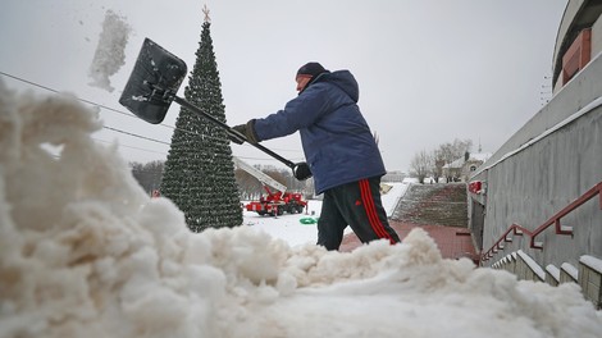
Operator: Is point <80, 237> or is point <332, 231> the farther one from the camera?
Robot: point <332, 231>
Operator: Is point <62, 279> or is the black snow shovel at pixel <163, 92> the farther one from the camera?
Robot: the black snow shovel at pixel <163, 92>
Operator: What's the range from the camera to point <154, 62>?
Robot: 2.58 m
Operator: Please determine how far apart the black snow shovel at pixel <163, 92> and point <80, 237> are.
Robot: 1.67 m
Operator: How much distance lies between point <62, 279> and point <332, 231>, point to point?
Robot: 1.53 m
